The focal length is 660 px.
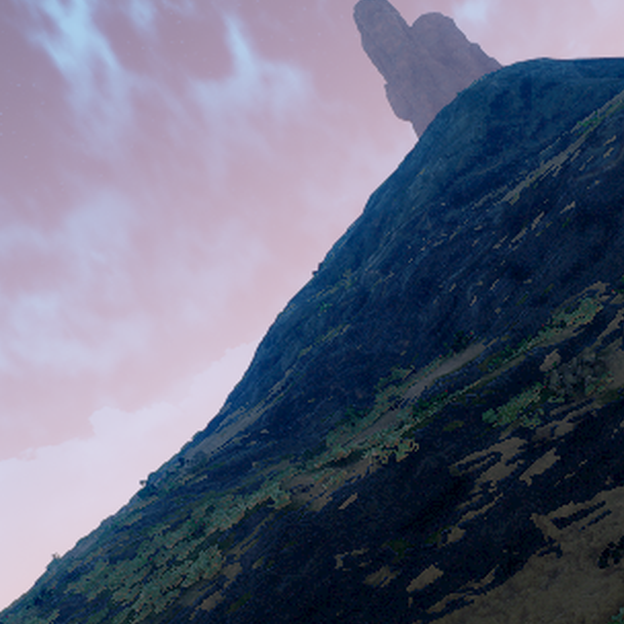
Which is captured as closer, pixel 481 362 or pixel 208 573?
pixel 208 573

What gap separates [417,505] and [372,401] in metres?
11.1

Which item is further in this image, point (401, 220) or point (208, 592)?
point (401, 220)

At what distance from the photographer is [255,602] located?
43.1 ft

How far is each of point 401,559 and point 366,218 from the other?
35.5 meters

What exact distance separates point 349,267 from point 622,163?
916 inches

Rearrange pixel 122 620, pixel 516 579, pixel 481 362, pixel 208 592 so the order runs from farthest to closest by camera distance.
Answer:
pixel 481 362
pixel 122 620
pixel 208 592
pixel 516 579

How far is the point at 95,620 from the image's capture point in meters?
18.1

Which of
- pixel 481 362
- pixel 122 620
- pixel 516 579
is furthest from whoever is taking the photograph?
pixel 481 362

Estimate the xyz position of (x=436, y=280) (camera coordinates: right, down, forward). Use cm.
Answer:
(541, -131, 2793)

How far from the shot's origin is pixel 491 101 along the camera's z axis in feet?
131

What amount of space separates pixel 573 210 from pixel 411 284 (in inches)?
377

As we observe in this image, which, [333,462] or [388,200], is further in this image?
[388,200]

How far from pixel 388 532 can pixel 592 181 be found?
14834mm

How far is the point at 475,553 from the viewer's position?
10696 millimetres

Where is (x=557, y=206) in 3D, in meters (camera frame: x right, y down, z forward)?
(8.78, -3.75, 22.84)

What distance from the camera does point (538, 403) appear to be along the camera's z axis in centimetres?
1365

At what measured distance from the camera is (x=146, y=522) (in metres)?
23.7

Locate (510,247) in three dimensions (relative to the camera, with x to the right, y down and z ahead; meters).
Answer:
(7.45, -2.39, 24.04)

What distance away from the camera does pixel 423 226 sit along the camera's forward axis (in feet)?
113

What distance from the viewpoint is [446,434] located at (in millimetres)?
14711

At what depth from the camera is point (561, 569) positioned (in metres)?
8.93

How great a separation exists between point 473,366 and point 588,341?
424 centimetres
